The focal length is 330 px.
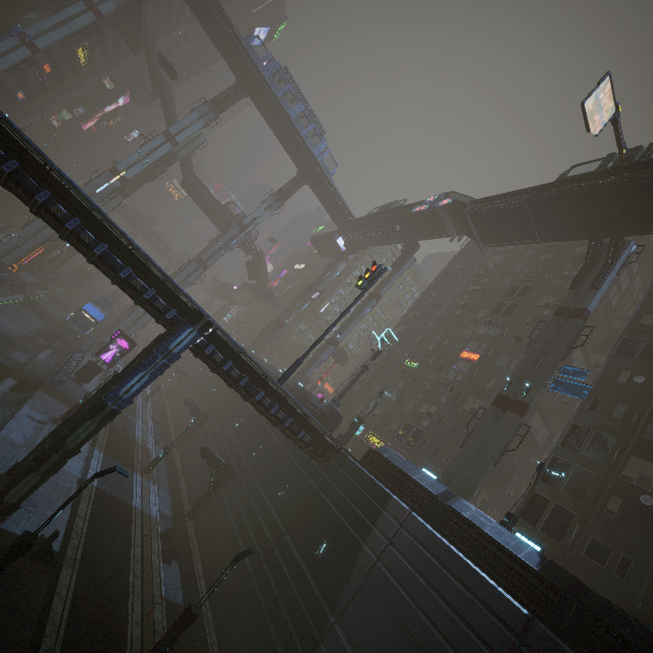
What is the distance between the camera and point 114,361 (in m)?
32.2

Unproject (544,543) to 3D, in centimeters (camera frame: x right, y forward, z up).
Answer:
(1374, 2059, -1368)

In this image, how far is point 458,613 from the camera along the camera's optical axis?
499 inches

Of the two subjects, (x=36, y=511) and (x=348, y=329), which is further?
(x=348, y=329)

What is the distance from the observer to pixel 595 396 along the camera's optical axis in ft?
80.8

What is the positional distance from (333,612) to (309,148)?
53787mm

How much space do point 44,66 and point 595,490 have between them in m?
88.1

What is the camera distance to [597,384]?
25.1m

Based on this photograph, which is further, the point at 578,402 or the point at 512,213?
the point at 578,402

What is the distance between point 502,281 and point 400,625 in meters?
39.9

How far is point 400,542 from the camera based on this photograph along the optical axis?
1578 cm

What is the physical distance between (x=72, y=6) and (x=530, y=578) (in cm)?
6795

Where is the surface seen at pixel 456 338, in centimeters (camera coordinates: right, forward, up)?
(1601, 4019, -144)

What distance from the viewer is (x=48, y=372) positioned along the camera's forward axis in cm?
2939

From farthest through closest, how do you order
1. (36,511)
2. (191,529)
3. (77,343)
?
(77,343) → (191,529) → (36,511)

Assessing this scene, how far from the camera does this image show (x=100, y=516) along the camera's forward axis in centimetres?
1870

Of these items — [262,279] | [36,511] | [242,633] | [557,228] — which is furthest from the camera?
[262,279]

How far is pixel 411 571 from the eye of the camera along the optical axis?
47.9 ft

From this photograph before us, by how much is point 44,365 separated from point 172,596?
82.7 feet

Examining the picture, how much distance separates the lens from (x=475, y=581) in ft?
42.8

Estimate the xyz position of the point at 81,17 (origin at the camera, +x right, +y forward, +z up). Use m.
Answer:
(-30.30, 40.31, 38.11)

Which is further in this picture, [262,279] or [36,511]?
[262,279]

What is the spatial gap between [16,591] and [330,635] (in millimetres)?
12606
